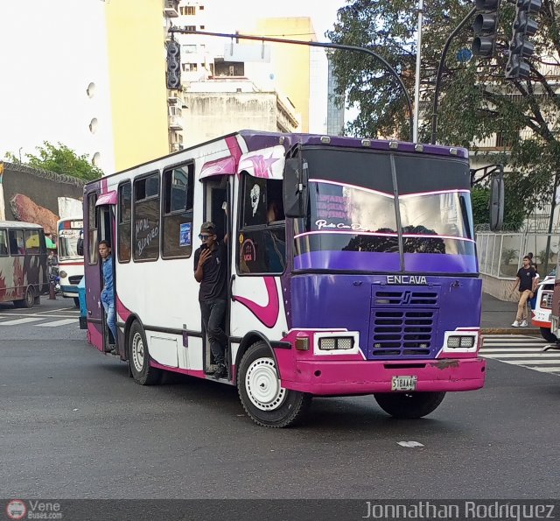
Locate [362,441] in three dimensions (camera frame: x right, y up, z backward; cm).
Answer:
(75, -165, -736)

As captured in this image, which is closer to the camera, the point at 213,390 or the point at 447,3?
the point at 213,390

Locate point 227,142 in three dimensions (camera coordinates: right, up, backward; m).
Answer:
(-0.55, 1.25, -8.57)

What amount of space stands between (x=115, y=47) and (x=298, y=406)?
241 ft

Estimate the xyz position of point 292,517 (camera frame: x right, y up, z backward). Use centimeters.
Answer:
(8, -163, -514)

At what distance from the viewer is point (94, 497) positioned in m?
5.53

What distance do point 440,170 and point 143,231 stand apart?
177 inches

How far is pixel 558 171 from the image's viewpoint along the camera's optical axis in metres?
24.0

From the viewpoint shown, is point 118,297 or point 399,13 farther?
point 399,13

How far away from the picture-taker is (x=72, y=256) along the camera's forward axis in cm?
2850

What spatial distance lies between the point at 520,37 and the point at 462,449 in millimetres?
7823

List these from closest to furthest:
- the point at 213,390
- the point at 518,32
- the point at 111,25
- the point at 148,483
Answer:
the point at 148,483, the point at 213,390, the point at 518,32, the point at 111,25

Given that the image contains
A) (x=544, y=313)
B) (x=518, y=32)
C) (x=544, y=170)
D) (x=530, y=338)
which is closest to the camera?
(x=518, y=32)

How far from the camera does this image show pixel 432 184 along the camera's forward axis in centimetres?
804

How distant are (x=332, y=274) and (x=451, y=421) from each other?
7.67ft

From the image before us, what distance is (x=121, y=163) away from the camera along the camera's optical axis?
78.6 m

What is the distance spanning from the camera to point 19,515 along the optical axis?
5.20 m

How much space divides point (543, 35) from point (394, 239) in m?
18.0

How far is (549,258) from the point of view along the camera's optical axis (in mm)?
27547

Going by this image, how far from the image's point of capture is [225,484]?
5.85 metres

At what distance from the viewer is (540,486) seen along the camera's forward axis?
5832mm

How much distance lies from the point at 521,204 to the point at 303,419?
19.4 meters

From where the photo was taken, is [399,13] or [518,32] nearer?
[518,32]
